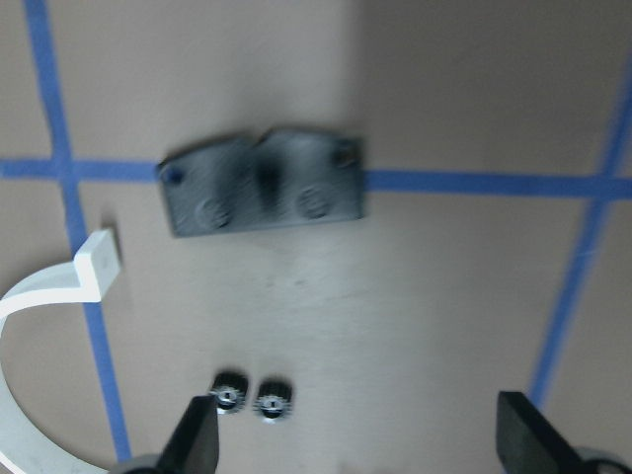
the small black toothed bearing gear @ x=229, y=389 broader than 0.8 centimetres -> Yes.
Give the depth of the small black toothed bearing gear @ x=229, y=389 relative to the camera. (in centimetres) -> 25.1 centimetres.
